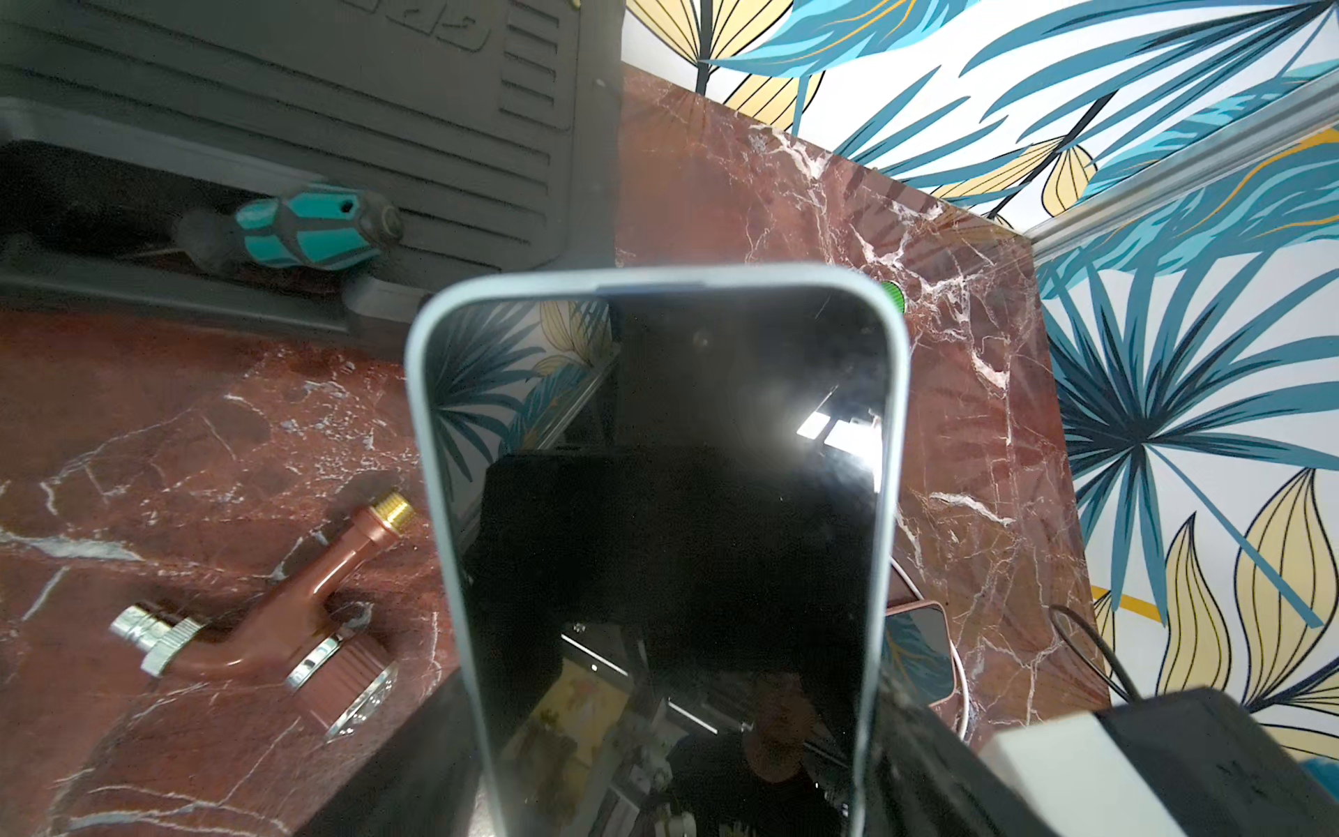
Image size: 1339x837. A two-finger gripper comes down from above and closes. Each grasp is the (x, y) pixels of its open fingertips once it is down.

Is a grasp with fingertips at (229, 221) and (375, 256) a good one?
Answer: No

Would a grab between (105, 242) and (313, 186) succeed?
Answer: No

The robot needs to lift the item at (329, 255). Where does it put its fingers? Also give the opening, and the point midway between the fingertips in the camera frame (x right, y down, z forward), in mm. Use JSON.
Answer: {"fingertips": [[335, 315], [345, 176]], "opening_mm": 60, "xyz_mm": [-138, -68, 197]}

